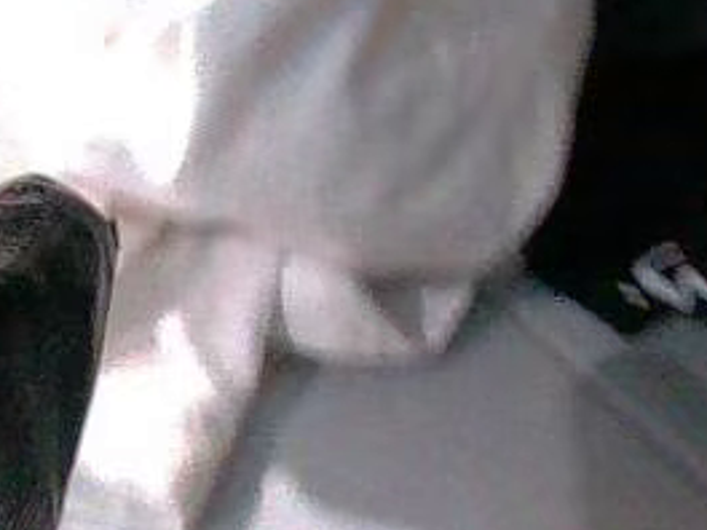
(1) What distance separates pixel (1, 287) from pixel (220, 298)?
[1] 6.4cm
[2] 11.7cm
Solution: 2
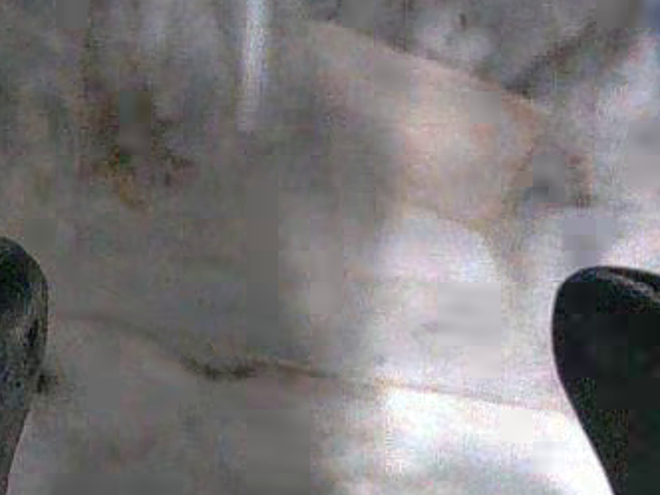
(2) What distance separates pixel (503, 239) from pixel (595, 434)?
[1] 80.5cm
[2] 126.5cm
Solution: 1
